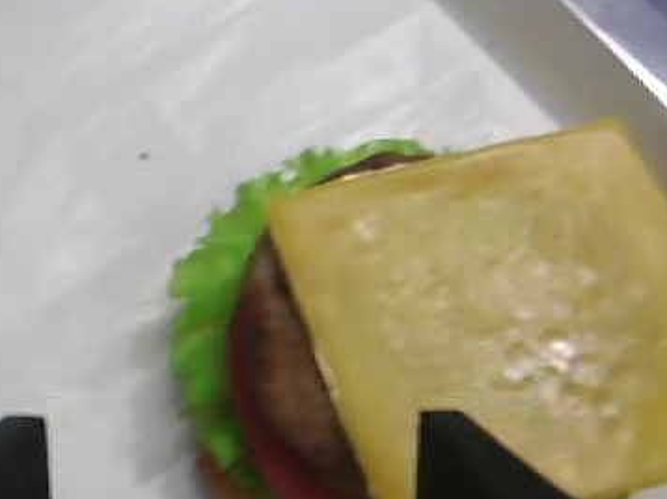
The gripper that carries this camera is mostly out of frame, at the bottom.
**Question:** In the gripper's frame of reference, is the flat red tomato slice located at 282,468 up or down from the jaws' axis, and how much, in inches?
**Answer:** 1.6 inches down

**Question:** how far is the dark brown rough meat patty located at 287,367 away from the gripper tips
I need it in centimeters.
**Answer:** About 7.2 centimeters

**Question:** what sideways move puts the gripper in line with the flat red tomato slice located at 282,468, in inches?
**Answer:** 0.4 inches to the right

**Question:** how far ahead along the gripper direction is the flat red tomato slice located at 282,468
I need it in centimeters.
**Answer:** About 6.3 centimeters

